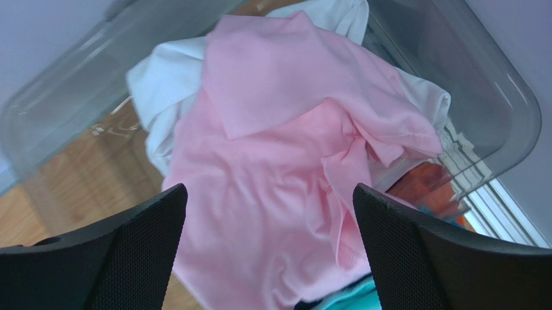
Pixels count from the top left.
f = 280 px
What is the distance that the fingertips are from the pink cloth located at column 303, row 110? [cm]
9.2
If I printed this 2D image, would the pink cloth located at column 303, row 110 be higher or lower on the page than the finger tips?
higher
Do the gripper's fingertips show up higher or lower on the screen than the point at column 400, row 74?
lower
